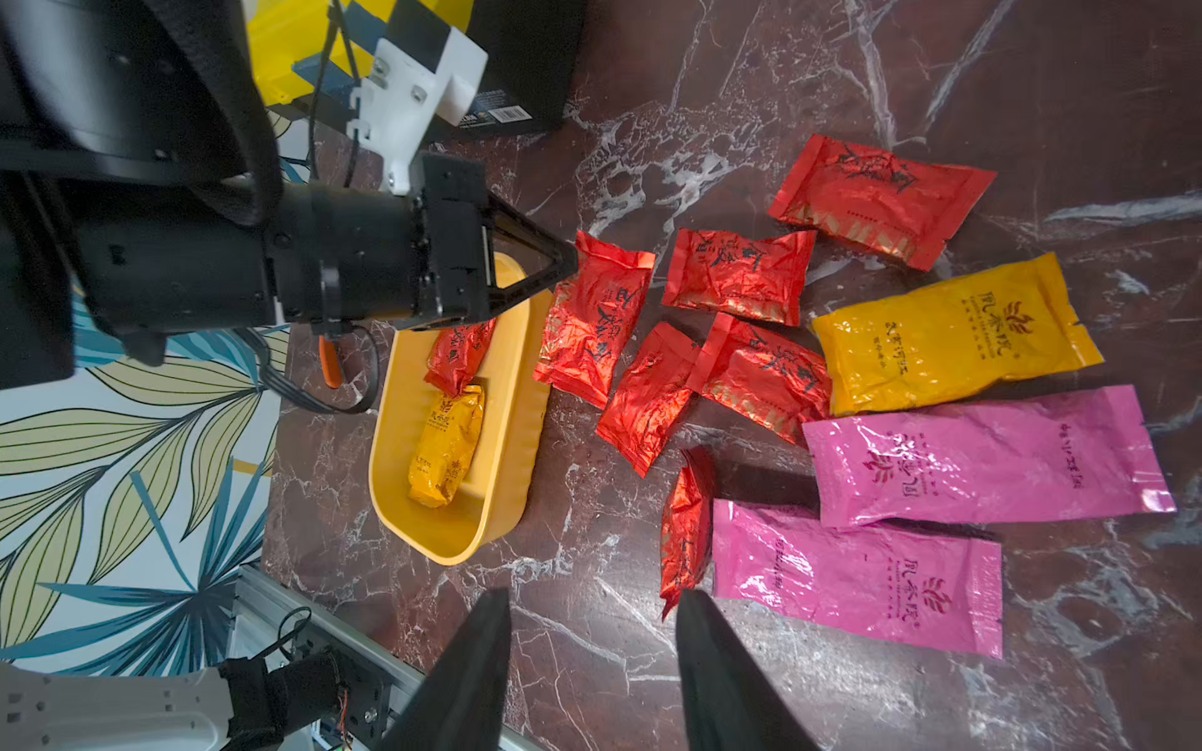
What size is the red sachet at (895, 204) along its longest edge, in mm? Just the number.
100
